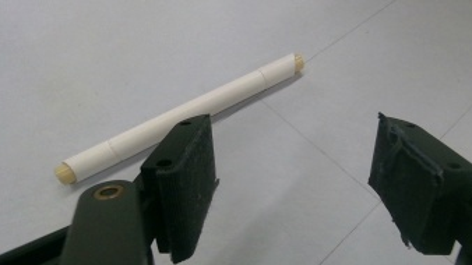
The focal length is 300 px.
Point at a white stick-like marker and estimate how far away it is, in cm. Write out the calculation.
Position in the image: (87, 163)
Opposite edges: (57, 177), (303, 61)
Apparent size = sqrt((303 - 57)**2 + (177 - 61)**2) = 272 px
Physical size ~ 14.8 cm
Depth = focal length * physical size / apparent size = 300 * 14.8 / 272 = 16.3 cm
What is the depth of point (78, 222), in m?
0.064
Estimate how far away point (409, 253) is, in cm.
13.7
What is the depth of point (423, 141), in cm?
8.8
